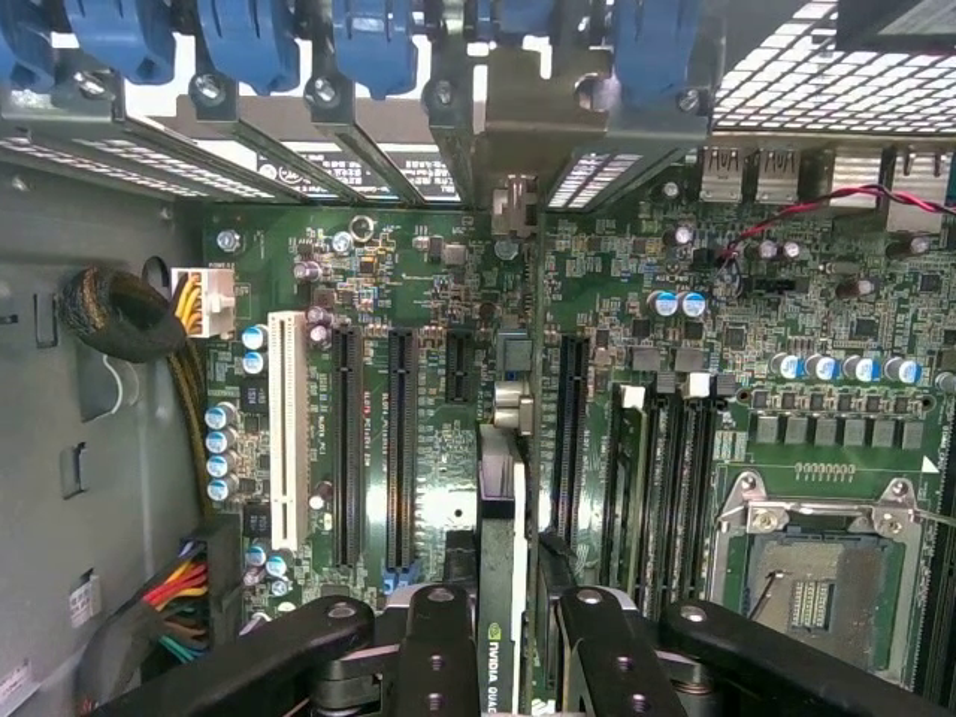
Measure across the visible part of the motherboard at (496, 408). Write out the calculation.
True size ≈ 27.3 cm
Endpoints: (210, 378), (945, 455)
Size in pixels = √((945 - 210)² + (455 - 378)²) = 739 px
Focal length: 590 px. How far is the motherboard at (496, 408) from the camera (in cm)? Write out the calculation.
Depth = focal length × true size / size in pixels = 590 × 27.3 / 739 = 21.8 cm
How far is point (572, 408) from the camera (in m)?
0.214
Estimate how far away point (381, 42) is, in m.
0.085
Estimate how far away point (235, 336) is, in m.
0.216
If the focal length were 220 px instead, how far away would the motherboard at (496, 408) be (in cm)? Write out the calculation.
Depth = focal length × true size / size in pixels = 220 × 27.3 / 739 = 8.1 cm
